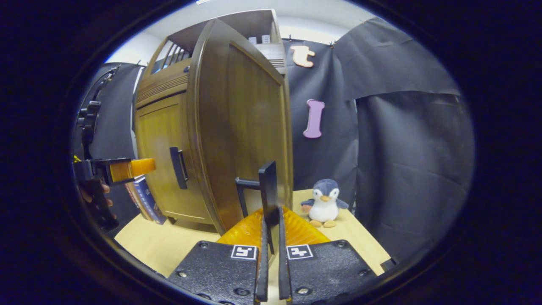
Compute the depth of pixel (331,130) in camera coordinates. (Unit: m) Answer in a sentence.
Pixel (331,130) has a depth from the camera of 0.914 m.

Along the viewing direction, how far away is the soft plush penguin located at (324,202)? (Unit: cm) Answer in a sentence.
The soft plush penguin located at (324,202) sits 42.9 cm from the camera.

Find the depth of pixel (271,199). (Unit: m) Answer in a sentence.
Seen from the camera, pixel (271,199) lies at a depth of 0.118 m.

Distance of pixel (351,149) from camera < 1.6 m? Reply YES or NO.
YES.

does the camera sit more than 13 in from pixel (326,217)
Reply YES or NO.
YES.

